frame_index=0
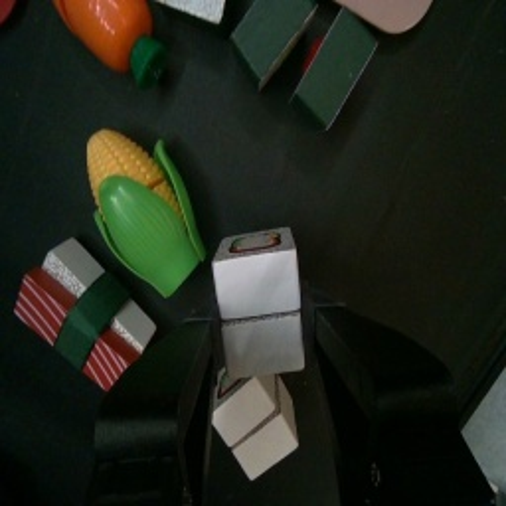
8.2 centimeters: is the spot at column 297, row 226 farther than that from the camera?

yes

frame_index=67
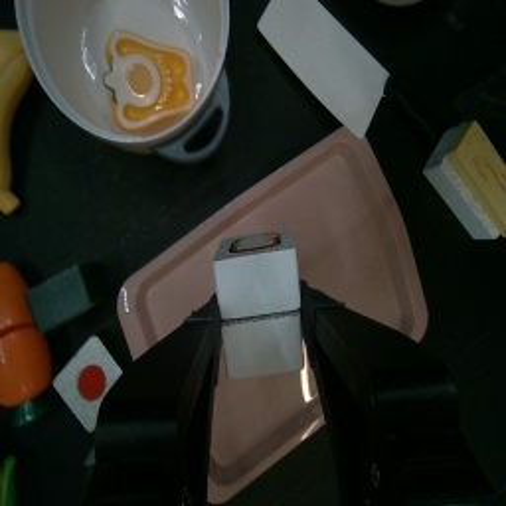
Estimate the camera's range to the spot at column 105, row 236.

approx. 21.2 centimeters

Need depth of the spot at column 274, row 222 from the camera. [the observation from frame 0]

approx. 17.8 centimeters

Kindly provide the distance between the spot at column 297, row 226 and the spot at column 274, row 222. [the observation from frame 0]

approx. 1.4 centimeters

